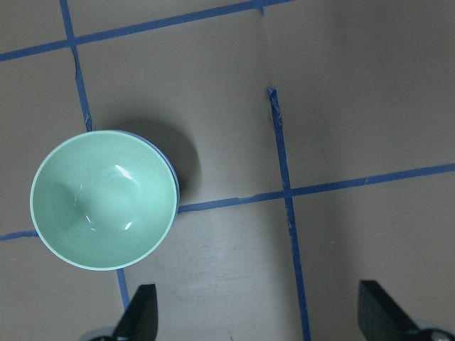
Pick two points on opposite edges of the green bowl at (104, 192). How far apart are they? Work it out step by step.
True span ≈ 15.1 cm
Edges: (104, 131), (104, 269)
Apparent span = 269 − 131 = 138 px
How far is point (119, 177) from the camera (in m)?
0.424
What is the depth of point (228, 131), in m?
0.421
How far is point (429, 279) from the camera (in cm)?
43.2
